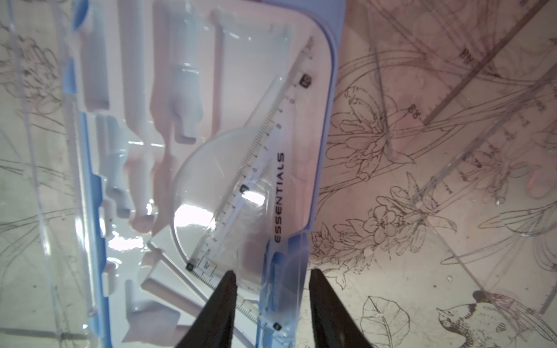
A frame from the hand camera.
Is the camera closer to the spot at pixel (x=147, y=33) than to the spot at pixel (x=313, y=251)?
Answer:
yes
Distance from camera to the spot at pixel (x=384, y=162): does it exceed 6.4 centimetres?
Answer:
yes
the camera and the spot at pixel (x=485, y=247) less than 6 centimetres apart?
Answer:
no
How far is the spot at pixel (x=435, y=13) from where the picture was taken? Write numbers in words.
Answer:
nine centimetres
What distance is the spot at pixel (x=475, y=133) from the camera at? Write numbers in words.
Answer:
eleven centimetres
